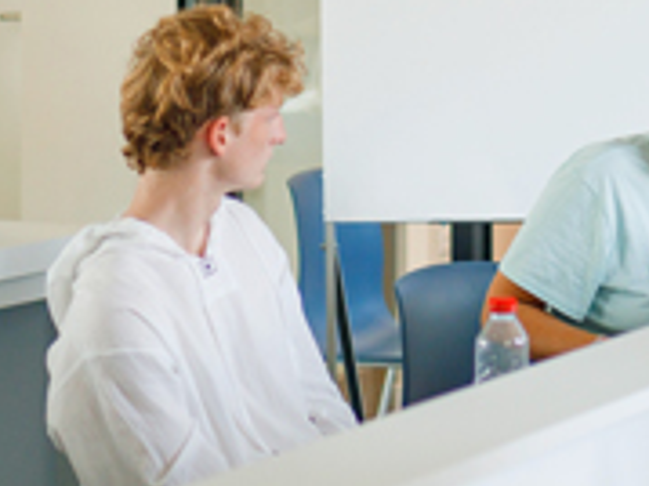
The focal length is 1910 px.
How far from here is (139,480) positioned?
2.46 meters

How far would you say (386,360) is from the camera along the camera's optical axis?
4.39 metres

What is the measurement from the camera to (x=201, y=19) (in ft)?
9.11

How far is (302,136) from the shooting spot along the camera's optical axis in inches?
224

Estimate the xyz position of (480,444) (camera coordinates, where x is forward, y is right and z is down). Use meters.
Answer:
(1.78, 0.14, 0.19)

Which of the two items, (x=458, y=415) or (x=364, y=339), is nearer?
(x=458, y=415)

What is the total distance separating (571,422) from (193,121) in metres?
0.97

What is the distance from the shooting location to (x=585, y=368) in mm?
2146

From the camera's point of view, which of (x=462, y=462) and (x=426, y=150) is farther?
(x=426, y=150)

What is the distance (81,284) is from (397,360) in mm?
1911

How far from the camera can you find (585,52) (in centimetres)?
414

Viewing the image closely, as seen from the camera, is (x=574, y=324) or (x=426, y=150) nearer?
(x=574, y=324)

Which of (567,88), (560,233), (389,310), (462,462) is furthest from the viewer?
(389,310)

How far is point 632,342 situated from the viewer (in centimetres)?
232

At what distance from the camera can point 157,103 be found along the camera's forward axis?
2.71m

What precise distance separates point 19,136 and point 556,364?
4101 millimetres

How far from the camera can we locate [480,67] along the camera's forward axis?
415cm

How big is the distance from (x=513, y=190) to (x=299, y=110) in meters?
1.60

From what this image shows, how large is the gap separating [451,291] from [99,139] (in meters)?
2.70

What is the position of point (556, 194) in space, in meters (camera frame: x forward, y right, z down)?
(3.35, 0.41, -0.09)

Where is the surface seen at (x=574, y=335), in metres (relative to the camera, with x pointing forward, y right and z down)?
(3.23, 0.42, 0.16)

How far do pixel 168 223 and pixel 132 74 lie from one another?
9.3 inches

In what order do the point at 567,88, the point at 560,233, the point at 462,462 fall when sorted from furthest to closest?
the point at 567,88 > the point at 560,233 > the point at 462,462
